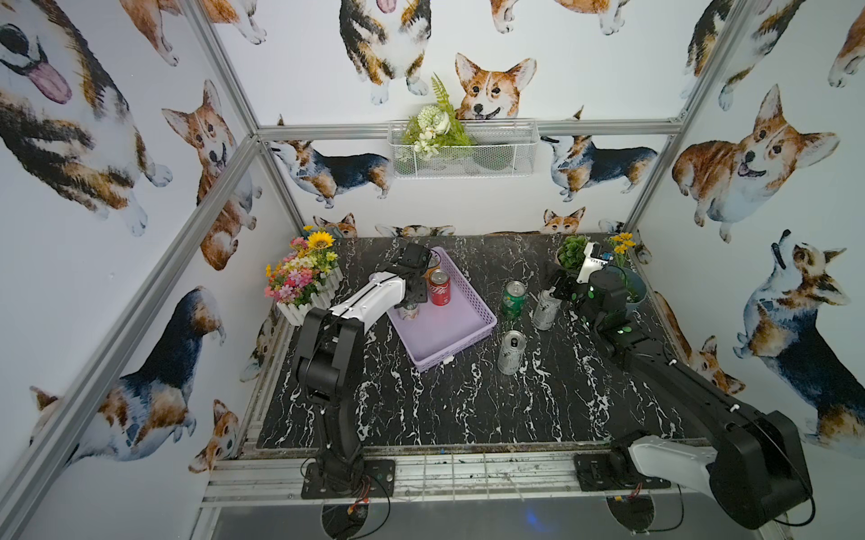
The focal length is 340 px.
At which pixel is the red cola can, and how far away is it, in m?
(440, 279), 0.975 m
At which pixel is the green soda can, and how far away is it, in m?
(513, 301), 0.955 m
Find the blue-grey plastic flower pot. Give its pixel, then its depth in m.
(636, 288), 0.968 m
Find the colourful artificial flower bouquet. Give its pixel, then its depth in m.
(294, 280), 0.893 m
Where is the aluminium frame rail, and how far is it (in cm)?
(247, 482), 76.1 cm
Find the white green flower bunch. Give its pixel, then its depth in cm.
(436, 126), 79.2 cm
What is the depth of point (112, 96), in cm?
55.0
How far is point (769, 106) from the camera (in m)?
0.720
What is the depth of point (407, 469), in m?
0.770
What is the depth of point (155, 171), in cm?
62.5
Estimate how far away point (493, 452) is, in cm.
80.5
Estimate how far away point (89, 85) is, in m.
0.513
